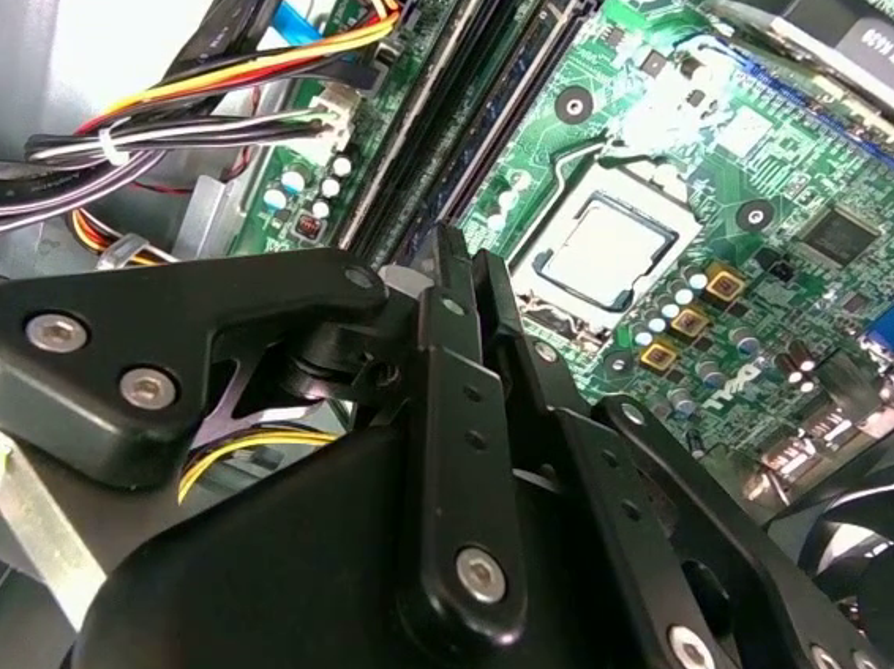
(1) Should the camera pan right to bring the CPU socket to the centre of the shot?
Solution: yes
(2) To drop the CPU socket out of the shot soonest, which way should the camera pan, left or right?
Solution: left
